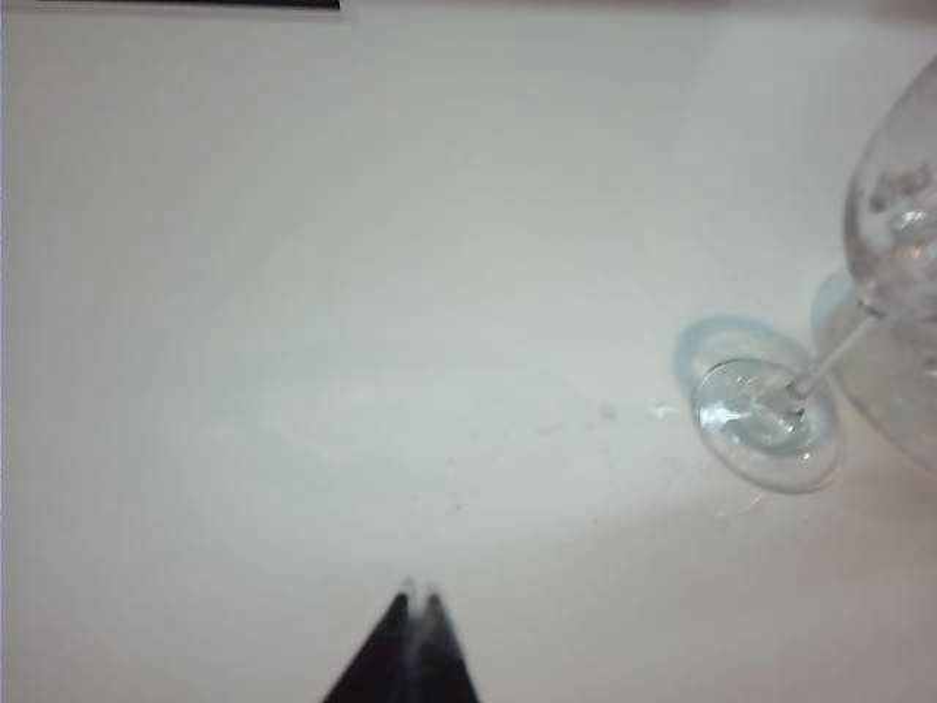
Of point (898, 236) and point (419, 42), point (898, 236) is higher.
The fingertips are 155 millimeters off the table.
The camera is 253 millimeters above the table.
